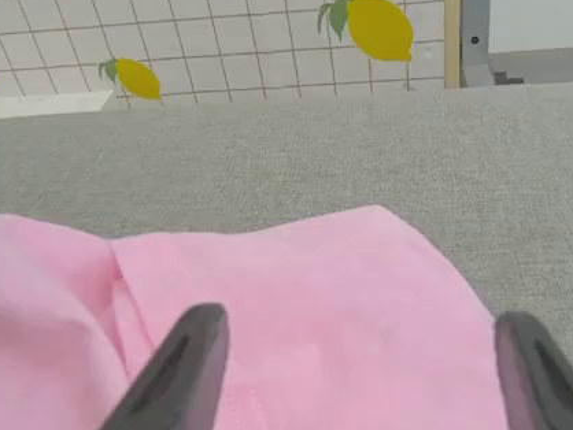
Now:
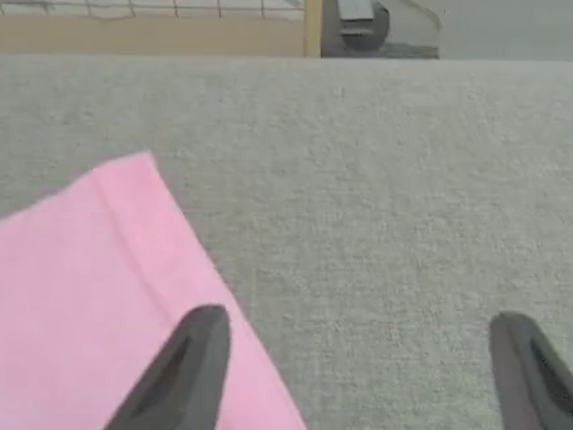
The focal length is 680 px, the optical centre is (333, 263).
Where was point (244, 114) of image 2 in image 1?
[432, 105]
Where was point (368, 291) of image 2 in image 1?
[530, 179]
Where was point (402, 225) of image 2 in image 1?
[550, 149]
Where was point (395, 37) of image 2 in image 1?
hidden
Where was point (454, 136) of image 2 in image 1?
out of view
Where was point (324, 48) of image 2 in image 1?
hidden
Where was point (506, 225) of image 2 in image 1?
out of view
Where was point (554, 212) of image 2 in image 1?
out of view
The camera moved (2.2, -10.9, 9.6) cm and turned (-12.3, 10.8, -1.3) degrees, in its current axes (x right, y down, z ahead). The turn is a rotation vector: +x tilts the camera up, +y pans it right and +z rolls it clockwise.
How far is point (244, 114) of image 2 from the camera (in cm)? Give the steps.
Same point in image 1: (432, 105)
Lens distortion: small
Without the rotation = (432, 105) rotated by (12.3, -10.8, 1.3) degrees = (311, -56)
Parallax in y = -56 - 114 = -170 px
Pixels from centre = -56 - 263 = -319 px
Depth = (focal length * move down - pixels from centre * move ahead) / parallax = (680 * (-10.9) - (-319) * 9.6) / (-170) = (-7412 - (-3062.4)) / (-170) = -4349.6 / (-170) = 25.6 cm
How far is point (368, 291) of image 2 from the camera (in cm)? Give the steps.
Same point in image 1: (530, 179)
Lens distortion: small
Without the rotation = (530, 179) rotated by (12.3, -10.8, 1.3) degrees = (406, 33)
Parallax in y = 33 - 291 = -258 px
Pixels from centre = 33 - 263 = -230 px
Depth = (focal length * move down - pixels from centre * move ahead) / parallax = (680 * (-10.9) - (-230) * 9.6) / (-258) = (-7412 - (-2208)) / (-258) = -5204 / (-258) = 20.2 cm
